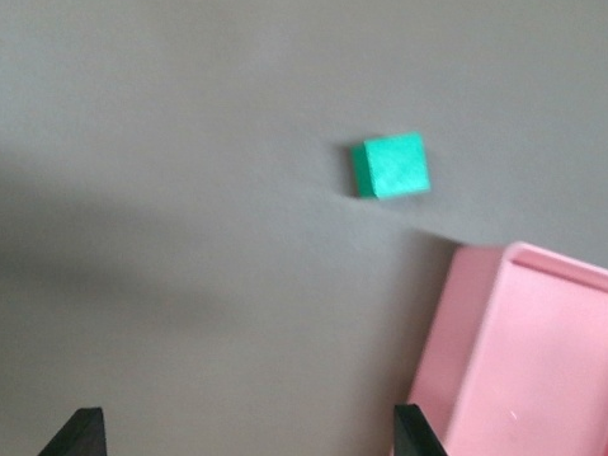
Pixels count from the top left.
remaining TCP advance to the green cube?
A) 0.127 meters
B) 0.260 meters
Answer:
B) 0.260 meters
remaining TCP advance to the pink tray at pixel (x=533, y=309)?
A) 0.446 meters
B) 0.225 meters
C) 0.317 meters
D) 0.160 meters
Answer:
C) 0.317 meters
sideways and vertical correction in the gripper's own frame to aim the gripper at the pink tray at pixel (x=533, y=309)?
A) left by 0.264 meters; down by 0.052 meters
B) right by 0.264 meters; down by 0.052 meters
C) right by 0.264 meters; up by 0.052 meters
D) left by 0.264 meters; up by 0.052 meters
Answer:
B) right by 0.264 meters; down by 0.052 meters
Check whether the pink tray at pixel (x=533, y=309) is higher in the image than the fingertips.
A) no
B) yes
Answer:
B) yes
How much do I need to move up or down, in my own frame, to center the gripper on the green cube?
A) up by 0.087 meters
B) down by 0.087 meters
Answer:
A) up by 0.087 meters
